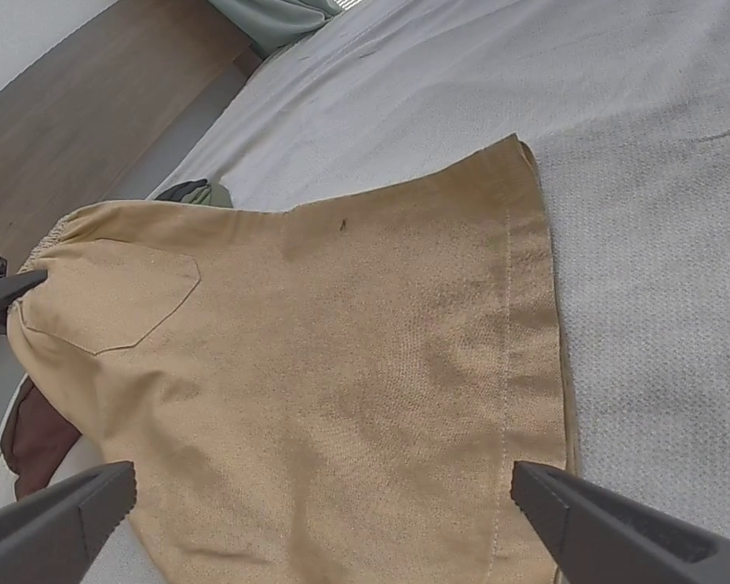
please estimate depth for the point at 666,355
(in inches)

4.9 in

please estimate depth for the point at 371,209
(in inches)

10.4 in

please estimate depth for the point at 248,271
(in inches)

12.0 in

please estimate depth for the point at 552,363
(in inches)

5.9 in

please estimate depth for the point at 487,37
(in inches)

14.1 in

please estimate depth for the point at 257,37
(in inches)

45.3 in

